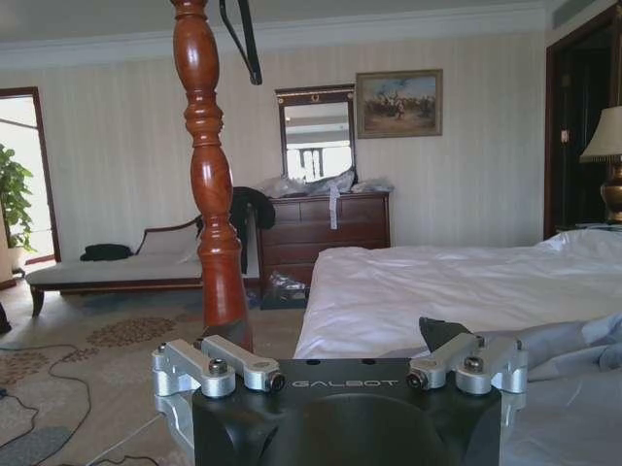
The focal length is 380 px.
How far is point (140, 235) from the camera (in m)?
3.910
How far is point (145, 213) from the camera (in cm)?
388.3
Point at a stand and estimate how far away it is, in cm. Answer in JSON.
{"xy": [216, 214], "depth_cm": 75.3}
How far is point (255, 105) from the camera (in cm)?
370.3
